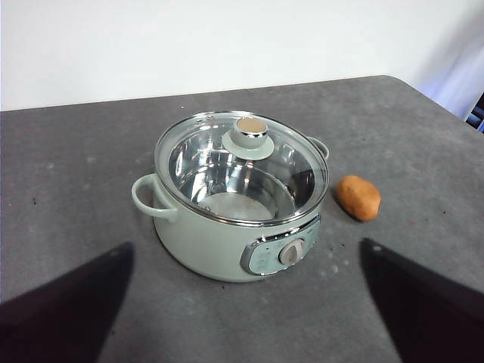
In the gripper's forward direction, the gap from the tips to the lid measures 17 inches.
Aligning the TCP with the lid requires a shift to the left.
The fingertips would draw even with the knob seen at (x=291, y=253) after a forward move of 10 inches.
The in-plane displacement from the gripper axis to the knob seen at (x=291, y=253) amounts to 2 inches right and 6 inches down.
